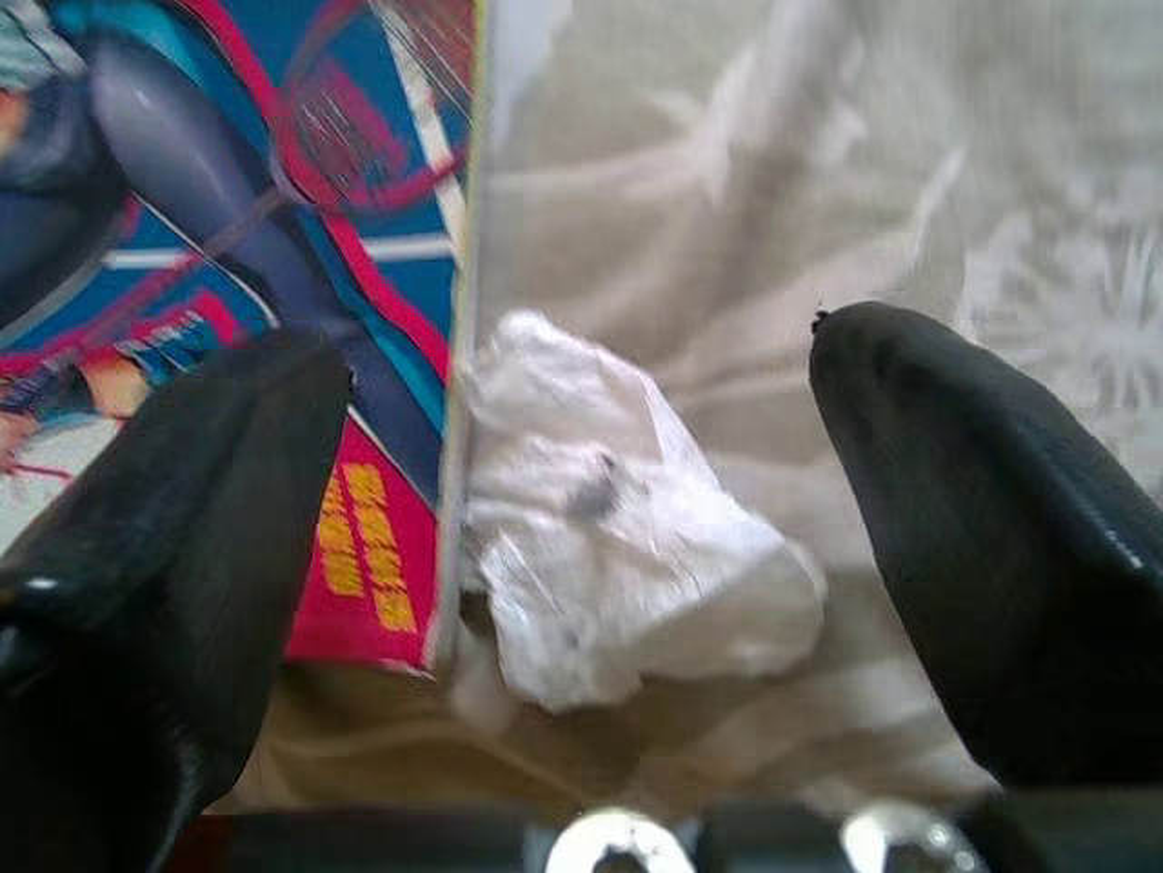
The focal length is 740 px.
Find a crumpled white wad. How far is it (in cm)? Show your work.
Position in the image: (618, 537)
Edge pixels: (605, 348), (666, 677)
Span in pixels = sqrt((666 - 605)^2 + (677 - 348)^2) = 335 px
Real span ≈ 5.4 cm
Distance = focal length * real span / span in pixels = 740 * 5.4 / 335 = 11.9 cm
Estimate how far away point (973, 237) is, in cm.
13.8
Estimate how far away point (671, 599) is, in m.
0.105
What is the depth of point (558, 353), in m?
0.126
